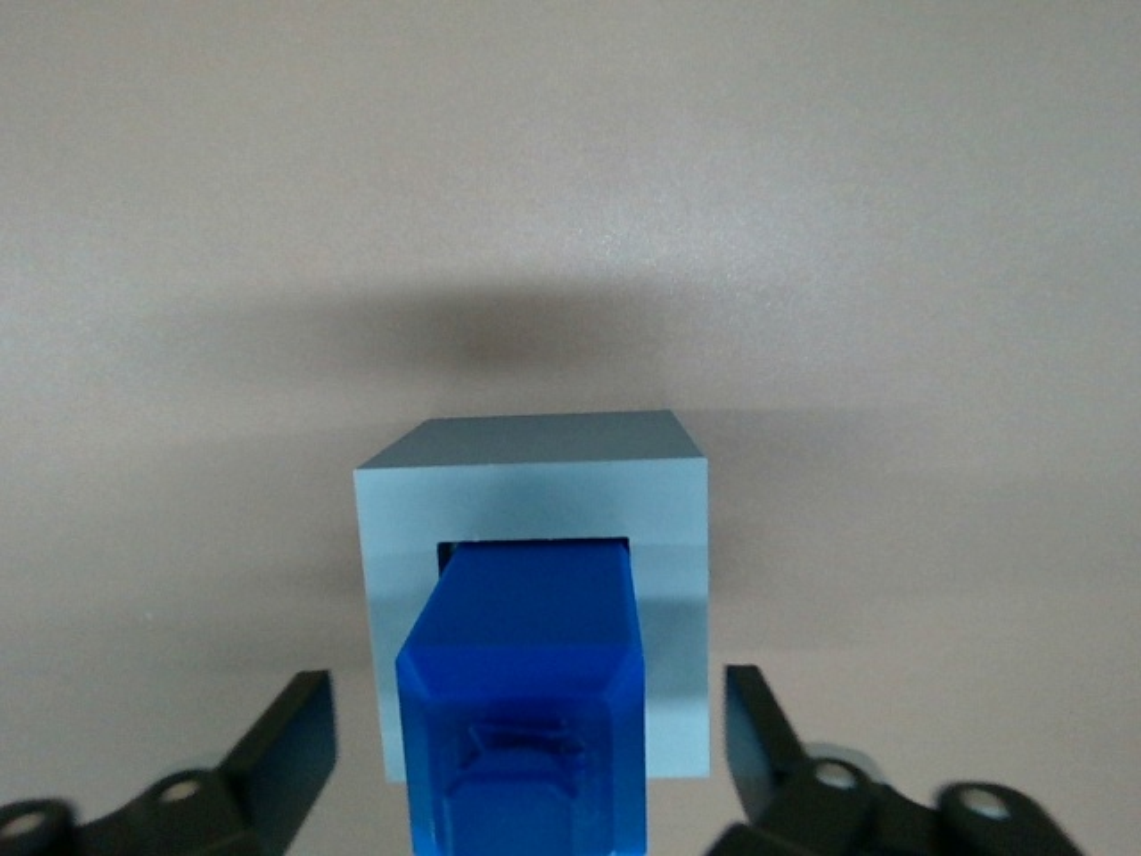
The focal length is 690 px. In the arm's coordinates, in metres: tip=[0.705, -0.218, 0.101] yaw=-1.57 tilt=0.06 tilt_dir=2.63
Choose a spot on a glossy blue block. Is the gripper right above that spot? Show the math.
Glossy blue block: at (521, 669)
Spot straight below the gripper: (535, 665)
Error right in the image ≈ 0.001 m
Error up in the image ≈ 0.015 m
Image right, in the arm's axes = (cos(yaw), sin(yaw)) = (cos(-1.57), sin(-1.57)) = (0.001, -1.000)
Image up, in the arm's axes = (-sin(yaw), cos(yaw)) = (1.000, 0.001)
Move = error right × image right + error up × image up = 0.001 × (0.001, -1.000) + 0.015 × (1.000, 0.001) = (0.015, -0.001) m
Target = tip + move = (0.705, -0.218) + (0.015, -0.001) = (0.720, -0.219) m
Distance to move = √(0.015² + (-0.001)²) = 0.015 m
Lined up (within 0.02 m)? 0.015 < 0.02, so yes
